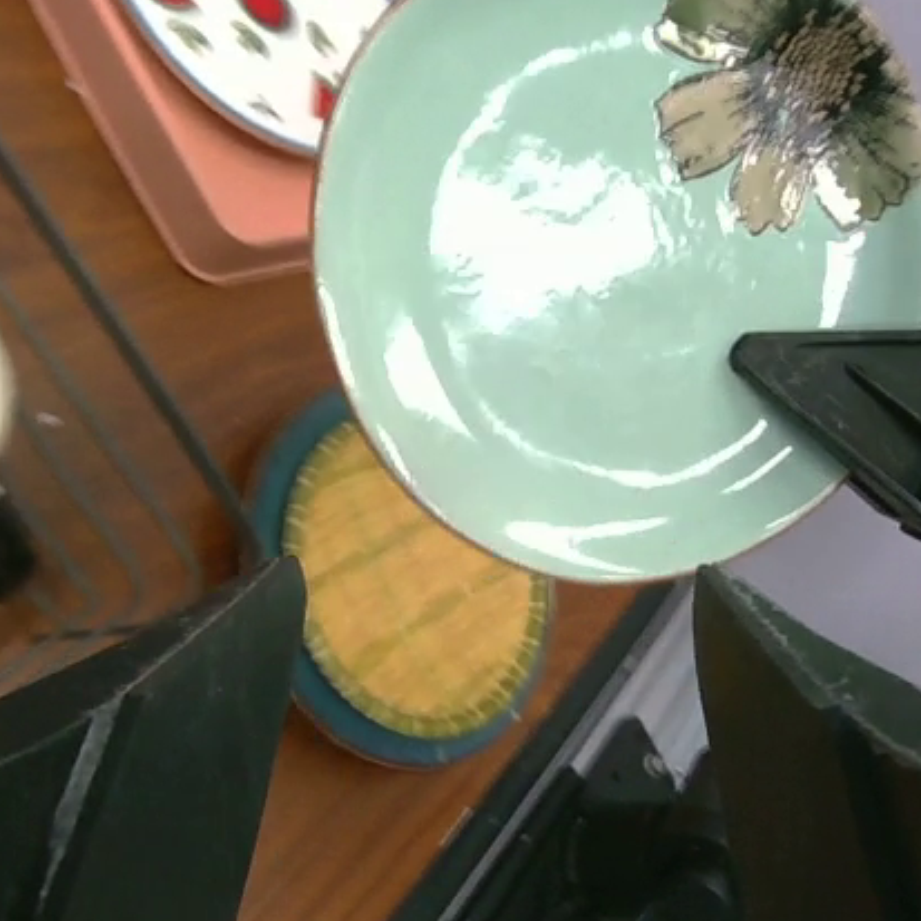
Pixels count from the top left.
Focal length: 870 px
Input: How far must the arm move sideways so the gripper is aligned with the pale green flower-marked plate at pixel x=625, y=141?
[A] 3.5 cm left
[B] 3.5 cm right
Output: [B] 3.5 cm right
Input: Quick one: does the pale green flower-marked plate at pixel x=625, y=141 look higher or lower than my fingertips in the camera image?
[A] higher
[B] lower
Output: [A] higher
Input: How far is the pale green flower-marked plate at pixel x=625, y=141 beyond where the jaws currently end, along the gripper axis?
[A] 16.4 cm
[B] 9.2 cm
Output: [A] 16.4 cm
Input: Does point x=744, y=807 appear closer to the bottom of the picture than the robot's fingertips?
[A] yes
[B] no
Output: [A] yes
